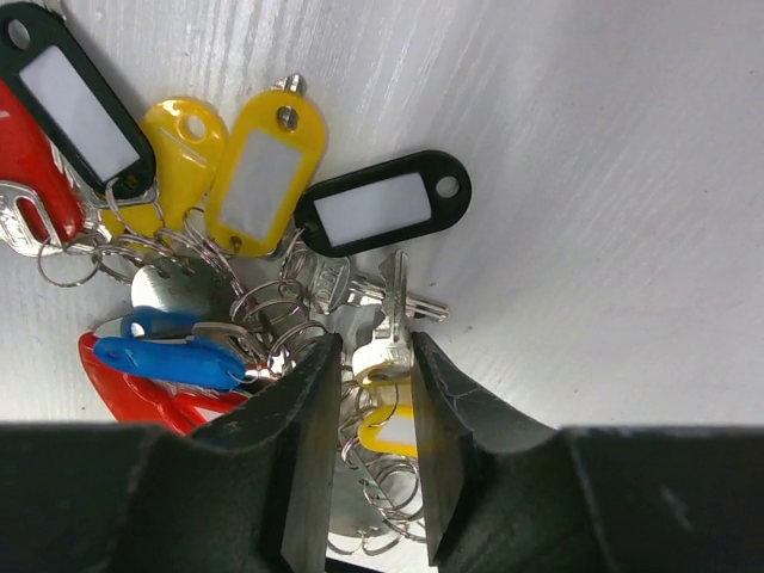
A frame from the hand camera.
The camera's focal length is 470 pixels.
**Question:** If a tracker's offset is estimated x minus true x (rightward positive), and it put the estimate on the stamped key at pixel <383, 361> when the truth was the red tag at pixel <28, 164>, is the offset negative or positive?
[A] positive [B] negative
**Answer:** A

**Question:** Would someone who claims the red tag at pixel <28, 164> lies left of the image centre be mistaken?
[A] yes [B] no
**Answer:** B

**Question:** If paint floods the photo upward from the bottom, does the yellow tag at pixel <275, 152> stay clear of it longer than the stamped key at pixel <383, 361>?
[A] yes [B] no
**Answer:** A

